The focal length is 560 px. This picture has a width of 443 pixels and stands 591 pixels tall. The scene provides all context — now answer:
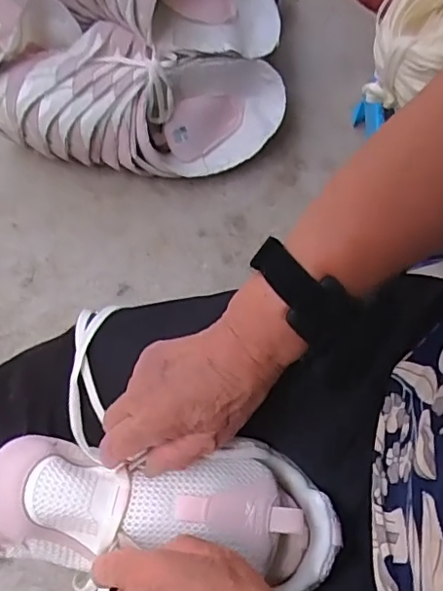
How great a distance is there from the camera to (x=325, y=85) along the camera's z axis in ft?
3.753

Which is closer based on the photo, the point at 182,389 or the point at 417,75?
the point at 182,389

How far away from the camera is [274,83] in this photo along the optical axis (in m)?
0.866

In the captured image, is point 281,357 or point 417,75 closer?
point 281,357

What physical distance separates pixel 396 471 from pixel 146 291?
57.3 centimetres

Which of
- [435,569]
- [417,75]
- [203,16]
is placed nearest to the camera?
[435,569]

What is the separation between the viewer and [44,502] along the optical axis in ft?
1.136

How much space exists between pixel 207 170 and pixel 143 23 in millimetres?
215

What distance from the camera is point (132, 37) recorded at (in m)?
0.808

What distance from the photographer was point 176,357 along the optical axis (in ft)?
1.118

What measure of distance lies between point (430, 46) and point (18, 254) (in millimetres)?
618

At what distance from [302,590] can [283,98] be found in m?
0.719

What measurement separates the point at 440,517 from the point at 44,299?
687 millimetres

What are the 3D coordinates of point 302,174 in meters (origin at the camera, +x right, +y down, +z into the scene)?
(0.130, -0.191, 0.927)

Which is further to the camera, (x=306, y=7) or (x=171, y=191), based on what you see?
(x=306, y=7)

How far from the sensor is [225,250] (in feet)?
2.826

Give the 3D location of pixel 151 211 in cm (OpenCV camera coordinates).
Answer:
(-10.8, -12.7, 89.1)

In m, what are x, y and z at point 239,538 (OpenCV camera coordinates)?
(0.011, 0.152, 0.338)

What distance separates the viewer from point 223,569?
0.914 ft

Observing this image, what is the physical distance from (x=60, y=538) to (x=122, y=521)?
4.7cm

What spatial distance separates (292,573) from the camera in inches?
14.42

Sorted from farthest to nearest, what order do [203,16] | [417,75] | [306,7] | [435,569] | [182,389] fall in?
1. [306,7]
2. [203,16]
3. [417,75]
4. [182,389]
5. [435,569]

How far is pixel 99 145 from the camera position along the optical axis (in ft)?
2.775
